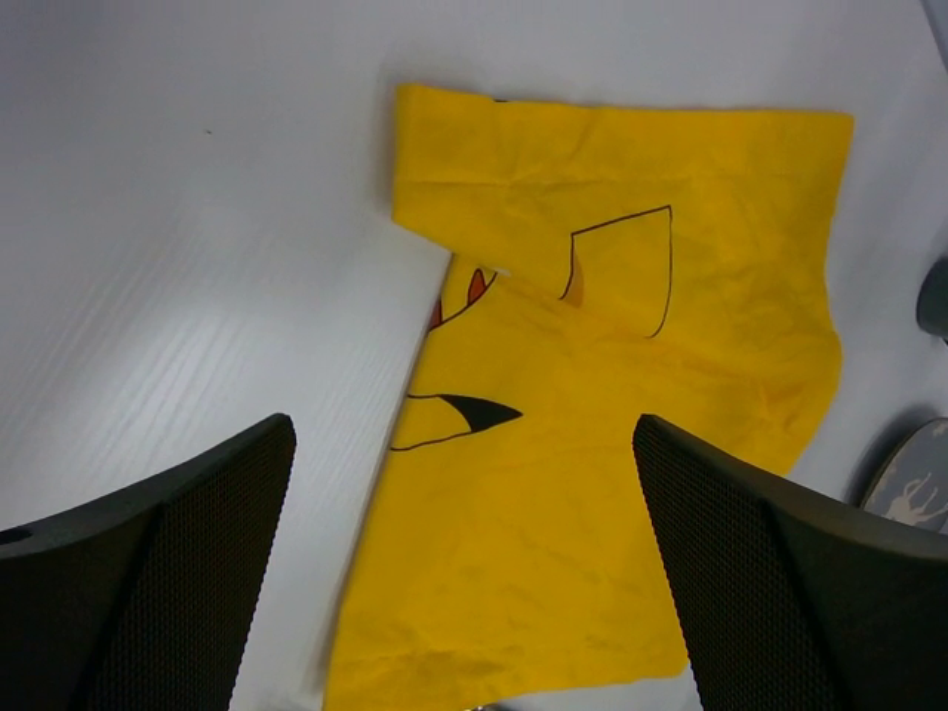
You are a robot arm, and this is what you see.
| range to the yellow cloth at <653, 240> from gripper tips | 26.8 centimetres |
